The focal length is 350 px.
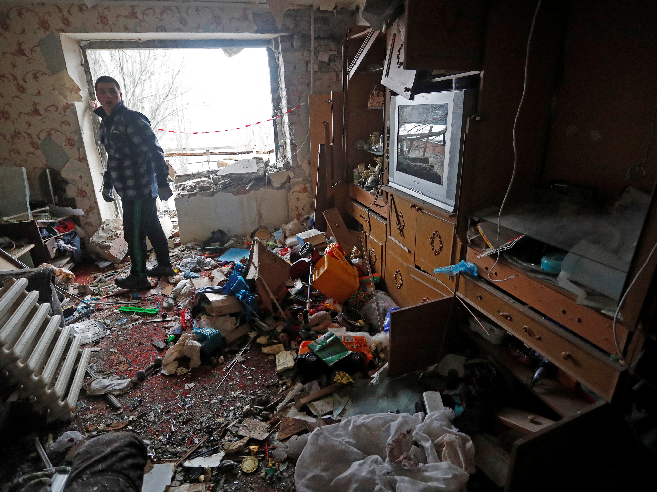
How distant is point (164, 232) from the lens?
343cm

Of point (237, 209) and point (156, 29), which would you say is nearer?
point (156, 29)

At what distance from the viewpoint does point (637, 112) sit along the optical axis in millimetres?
1281

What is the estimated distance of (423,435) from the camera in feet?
4.36

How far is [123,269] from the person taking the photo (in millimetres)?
3396

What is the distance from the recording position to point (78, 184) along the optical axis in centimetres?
349

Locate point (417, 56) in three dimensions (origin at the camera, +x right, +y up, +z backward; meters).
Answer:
(0.38, 0.81, -1.50)

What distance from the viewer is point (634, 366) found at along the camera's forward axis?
3.14 feet

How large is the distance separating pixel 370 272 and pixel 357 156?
1.17 m

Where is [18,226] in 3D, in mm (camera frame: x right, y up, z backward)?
(-2685, 169, -2942)

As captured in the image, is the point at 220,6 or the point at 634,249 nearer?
the point at 634,249

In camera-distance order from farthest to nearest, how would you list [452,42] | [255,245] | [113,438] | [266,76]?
[266,76], [255,245], [452,42], [113,438]

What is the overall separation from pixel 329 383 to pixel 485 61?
1.67 metres

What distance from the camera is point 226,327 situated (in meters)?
2.27

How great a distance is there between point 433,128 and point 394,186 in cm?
59

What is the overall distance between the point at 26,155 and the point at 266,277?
288cm

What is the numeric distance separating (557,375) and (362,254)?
186 centimetres

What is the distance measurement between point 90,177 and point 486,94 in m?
3.68

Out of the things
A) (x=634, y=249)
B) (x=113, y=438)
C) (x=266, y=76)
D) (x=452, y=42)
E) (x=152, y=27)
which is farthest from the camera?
(x=266, y=76)

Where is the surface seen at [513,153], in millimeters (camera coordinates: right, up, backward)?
(835, 418, -1595)

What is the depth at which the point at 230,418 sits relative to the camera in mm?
1710

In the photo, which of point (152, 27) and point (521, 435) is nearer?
point (521, 435)

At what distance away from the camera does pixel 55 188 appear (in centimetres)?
342
